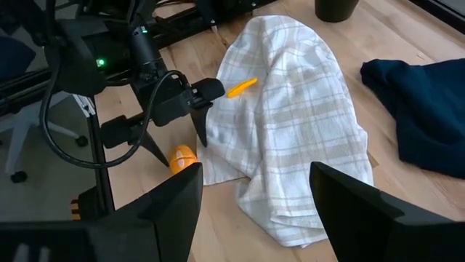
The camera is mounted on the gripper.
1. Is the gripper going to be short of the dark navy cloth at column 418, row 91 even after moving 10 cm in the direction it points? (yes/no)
yes
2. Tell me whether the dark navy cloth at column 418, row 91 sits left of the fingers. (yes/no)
no
